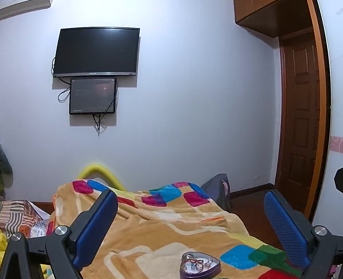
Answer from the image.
Prompt: So how far away from us is pixel (188, 185) in this picture?
(A) 99 centimeters (B) 198 centimeters
Response: A

Prompt: is the camera less than 72 centimeters away from pixel (246, 14)
(A) Yes (B) No
Response: B

Prompt: What's the range from the camera to the TV @ (96, 52)?
(A) 129 centimeters (B) 315 centimeters (C) 202 centimeters (D) 83 centimeters
Response: A

Prompt: Range to the purple heart-shaped tin @ (199, 268)?
(A) 36 centimeters (B) 22 centimeters (C) 58 centimeters
Response: A

